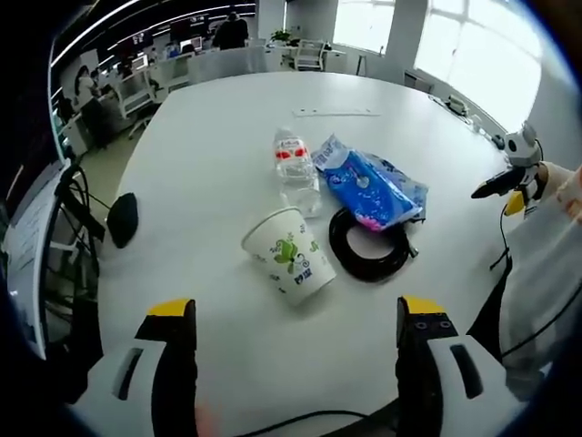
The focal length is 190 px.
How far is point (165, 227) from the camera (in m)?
0.232
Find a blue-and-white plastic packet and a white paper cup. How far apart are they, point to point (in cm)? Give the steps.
Blue-and-white plastic packet: at (362, 187), depth ≈ 25.7 cm
White paper cup: at (282, 245), depth ≈ 16.7 cm
Gap in the image plane ≈ 12.4 cm
Depth gap = 25.7 − 16.7 = 9.0 cm
Total distance = √(gap in the image plane² + depth gap²) = √(12.4² + 9.0²) = 15.3 cm
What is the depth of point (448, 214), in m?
0.292
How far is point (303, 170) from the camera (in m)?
0.245
